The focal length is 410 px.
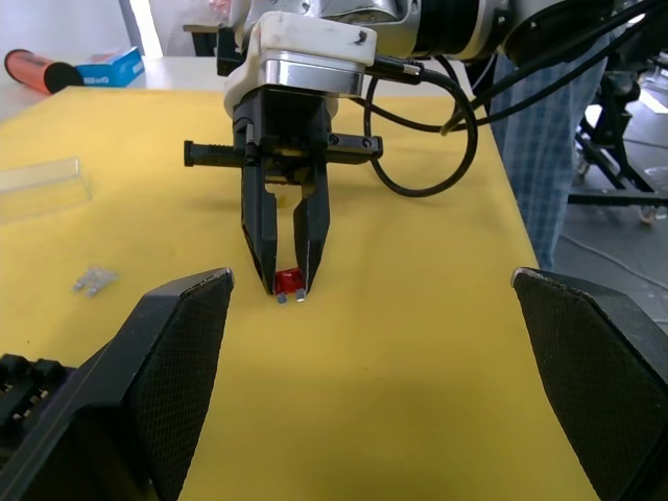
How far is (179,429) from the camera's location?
69 mm

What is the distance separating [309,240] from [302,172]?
1.78 inches

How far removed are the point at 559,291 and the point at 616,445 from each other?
0.028 metres

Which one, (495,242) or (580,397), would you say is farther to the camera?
(495,242)

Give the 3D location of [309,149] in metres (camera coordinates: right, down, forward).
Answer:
(-0.012, -0.051, 0.222)

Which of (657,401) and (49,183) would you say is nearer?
(657,401)

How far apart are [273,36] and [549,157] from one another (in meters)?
0.907

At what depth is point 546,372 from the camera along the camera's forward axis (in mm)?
86

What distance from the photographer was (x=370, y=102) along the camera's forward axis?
0.360 metres

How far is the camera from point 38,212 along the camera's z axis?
29.5 cm

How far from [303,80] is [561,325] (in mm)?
138

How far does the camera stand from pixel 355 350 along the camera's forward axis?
0.191m

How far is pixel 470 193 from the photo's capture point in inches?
12.03

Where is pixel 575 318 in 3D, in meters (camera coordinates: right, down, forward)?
(0.046, 0.014, 0.077)

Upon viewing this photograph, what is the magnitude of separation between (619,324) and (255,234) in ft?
0.562

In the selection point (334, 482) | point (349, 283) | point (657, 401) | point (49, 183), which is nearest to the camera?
point (657, 401)

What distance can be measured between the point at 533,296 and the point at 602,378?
2.6 centimetres

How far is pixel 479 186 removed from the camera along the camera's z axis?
31.3 centimetres

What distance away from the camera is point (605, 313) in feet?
0.230

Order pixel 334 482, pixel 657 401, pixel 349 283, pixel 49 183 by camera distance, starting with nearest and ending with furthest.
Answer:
1. pixel 657 401
2. pixel 334 482
3. pixel 349 283
4. pixel 49 183

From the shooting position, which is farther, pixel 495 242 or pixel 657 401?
pixel 495 242

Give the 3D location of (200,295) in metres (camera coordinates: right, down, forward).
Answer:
(-0.026, 0.010, 0.081)

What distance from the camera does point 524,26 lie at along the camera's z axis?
27.3 cm
